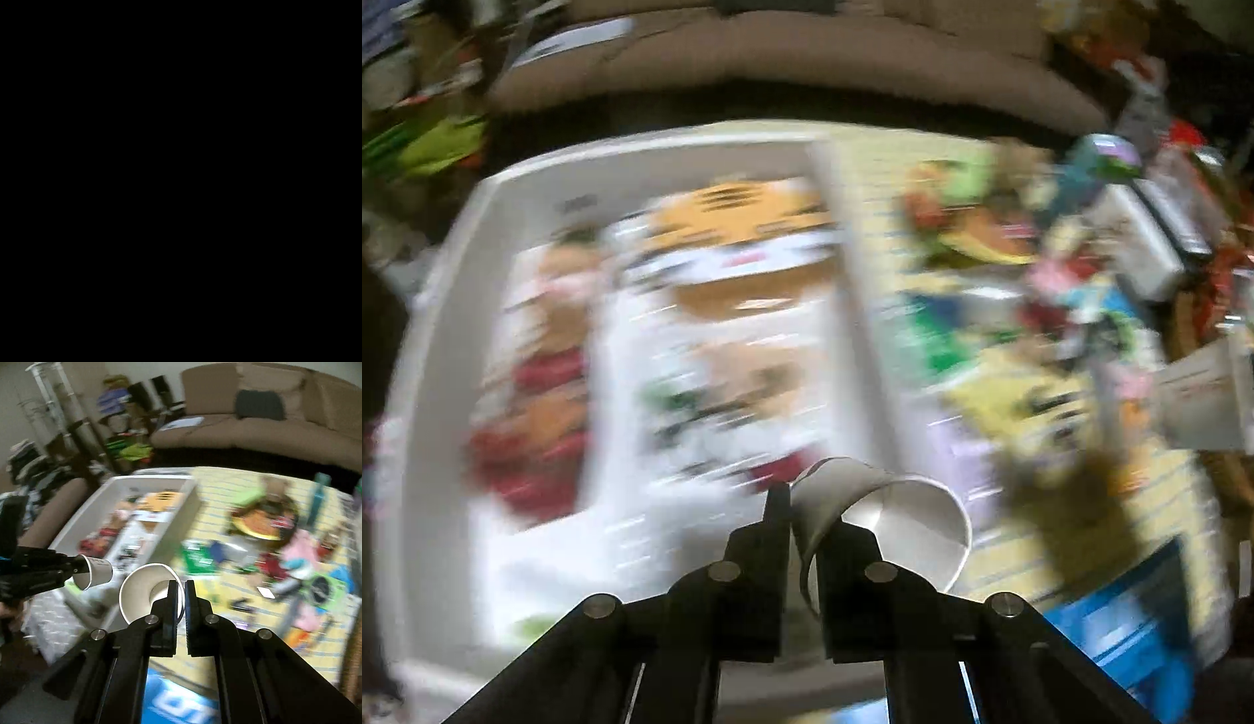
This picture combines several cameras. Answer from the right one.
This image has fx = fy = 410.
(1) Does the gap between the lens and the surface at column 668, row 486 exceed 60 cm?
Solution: no
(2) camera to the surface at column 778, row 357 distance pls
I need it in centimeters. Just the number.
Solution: 31.7
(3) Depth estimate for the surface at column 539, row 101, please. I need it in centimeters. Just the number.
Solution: 69.1
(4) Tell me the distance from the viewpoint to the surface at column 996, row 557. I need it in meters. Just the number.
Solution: 0.268
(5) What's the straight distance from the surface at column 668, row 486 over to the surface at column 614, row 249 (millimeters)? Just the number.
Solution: 210
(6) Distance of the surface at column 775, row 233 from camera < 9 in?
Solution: no
